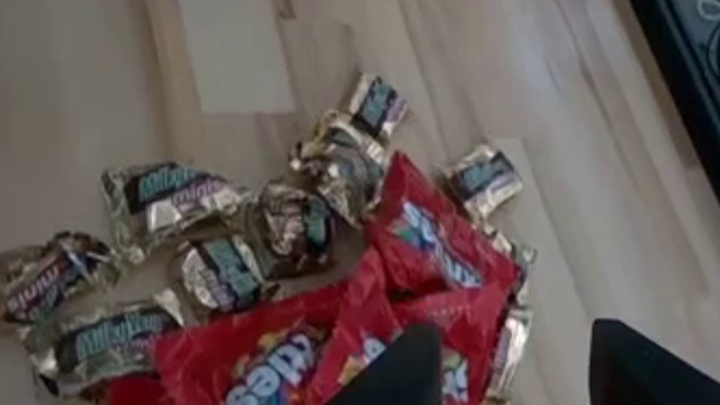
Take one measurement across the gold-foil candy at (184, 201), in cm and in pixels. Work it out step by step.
Actual size ≈ 4.9 cm
Edge pixels: (111, 219), (244, 188)
Size in pixels = sqrt((244 - 111)^2 + (219 - 188)^2) = 137 px
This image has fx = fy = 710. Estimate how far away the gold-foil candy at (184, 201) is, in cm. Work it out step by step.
Distance from the camera = focal length * actual size / size in pixels = 710 * 4.9 / 137 = 25.4 cm
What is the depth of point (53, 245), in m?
0.23
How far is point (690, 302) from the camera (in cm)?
38.2
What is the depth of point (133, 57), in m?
0.29
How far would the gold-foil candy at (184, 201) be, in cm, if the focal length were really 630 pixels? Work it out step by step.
Distance from the camera = focal length * actual size / size in pixels = 630 * 4.9 / 137 = 22.5 cm
